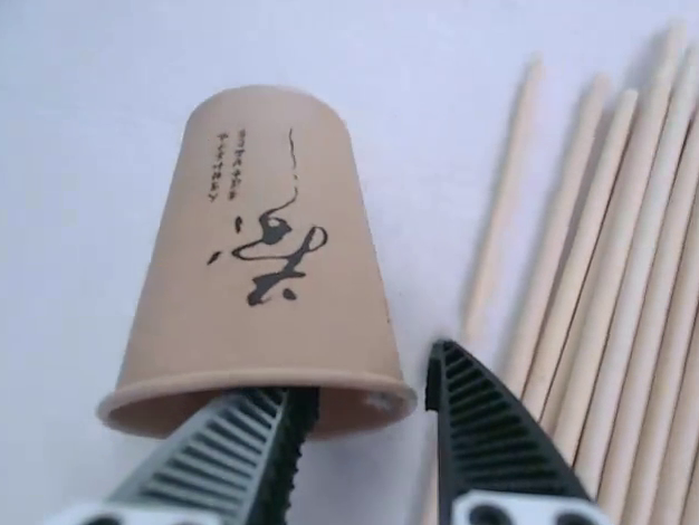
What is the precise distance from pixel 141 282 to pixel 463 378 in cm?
14.4

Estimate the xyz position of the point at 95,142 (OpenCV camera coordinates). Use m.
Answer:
(-0.120, -0.057, 0.238)

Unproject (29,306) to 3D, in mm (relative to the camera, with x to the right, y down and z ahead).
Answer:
(-140, 19, 221)

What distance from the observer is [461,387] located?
0.362ft

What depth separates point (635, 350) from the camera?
13.4cm

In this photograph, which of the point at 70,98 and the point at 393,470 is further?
the point at 70,98

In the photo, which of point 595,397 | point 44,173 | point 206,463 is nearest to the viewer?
point 206,463

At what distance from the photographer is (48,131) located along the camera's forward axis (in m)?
0.254

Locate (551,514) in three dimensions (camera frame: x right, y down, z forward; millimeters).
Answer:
(31, 38, 77)

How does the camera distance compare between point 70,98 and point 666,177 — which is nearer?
point 666,177

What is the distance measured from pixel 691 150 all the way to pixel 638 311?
0.161 feet

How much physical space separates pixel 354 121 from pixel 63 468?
0.170 metres

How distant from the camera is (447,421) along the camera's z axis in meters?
0.101

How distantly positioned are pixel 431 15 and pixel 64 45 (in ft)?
0.666

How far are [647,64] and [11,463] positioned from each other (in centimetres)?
27.0

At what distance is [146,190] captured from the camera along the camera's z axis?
217mm

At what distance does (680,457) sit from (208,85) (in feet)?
0.707

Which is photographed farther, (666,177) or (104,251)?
(104,251)

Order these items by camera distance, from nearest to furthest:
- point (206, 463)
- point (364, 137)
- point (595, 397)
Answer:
point (206, 463)
point (595, 397)
point (364, 137)

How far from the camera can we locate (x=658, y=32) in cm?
15.9

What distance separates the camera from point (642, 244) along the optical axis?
5.54 inches

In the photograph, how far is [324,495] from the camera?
5.97 inches

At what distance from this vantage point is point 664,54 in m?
0.155
